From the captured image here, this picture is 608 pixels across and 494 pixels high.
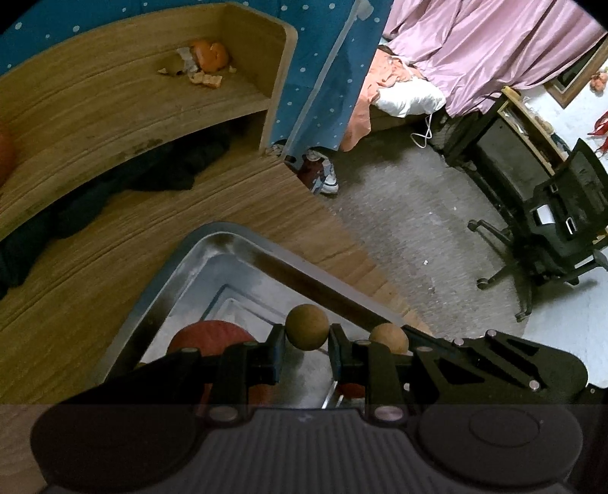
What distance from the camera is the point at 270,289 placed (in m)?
0.217

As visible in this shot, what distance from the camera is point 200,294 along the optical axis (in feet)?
0.659

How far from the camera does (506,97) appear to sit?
1160 mm

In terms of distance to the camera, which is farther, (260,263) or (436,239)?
(436,239)

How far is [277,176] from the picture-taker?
0.271m

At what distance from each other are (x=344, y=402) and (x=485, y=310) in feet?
4.641

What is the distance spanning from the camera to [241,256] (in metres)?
0.220

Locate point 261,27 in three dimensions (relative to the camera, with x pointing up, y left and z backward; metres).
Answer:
(0.203, 0.038, -0.178)

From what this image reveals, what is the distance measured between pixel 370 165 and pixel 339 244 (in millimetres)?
1333

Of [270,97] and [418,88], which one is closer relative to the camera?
[270,97]

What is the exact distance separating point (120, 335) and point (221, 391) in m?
0.135

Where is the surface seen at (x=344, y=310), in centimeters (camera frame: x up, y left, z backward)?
(-3.8, -3.1, -22.1)

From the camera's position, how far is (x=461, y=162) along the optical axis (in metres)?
1.755

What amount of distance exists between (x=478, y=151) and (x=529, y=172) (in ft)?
1.417

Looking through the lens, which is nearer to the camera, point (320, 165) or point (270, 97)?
point (270, 97)

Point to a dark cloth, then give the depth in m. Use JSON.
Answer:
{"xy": [152, 179], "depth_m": 0.215}

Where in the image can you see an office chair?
(551,228)

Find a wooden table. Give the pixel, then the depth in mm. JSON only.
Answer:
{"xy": [76, 296], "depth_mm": 168}

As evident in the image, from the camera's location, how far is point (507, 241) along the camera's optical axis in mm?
1380

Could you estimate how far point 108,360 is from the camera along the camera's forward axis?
0.149 m
